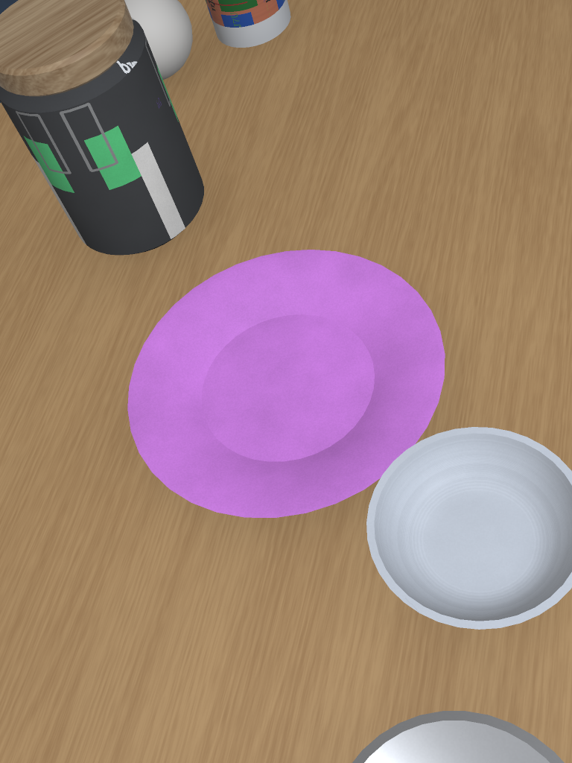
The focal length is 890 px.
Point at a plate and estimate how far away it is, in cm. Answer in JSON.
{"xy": [286, 383], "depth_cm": 41.4}
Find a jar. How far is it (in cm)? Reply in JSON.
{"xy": [98, 121], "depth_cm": 41.5}
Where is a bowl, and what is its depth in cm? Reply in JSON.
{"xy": [474, 527], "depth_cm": 35.3}
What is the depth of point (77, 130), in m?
0.41
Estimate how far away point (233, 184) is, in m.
0.51
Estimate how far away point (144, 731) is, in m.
0.34
